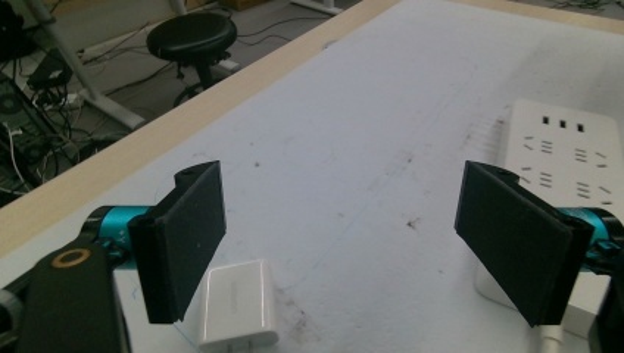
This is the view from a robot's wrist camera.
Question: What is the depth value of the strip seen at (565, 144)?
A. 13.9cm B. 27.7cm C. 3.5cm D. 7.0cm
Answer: B

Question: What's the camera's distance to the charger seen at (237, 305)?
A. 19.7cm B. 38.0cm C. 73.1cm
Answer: A

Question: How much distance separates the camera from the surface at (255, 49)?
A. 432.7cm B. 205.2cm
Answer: B

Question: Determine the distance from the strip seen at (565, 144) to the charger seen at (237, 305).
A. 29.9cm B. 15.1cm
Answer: A

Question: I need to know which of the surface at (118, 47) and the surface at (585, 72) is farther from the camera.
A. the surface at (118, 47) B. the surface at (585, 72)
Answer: A

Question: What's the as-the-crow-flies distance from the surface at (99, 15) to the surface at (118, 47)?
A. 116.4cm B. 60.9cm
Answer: B

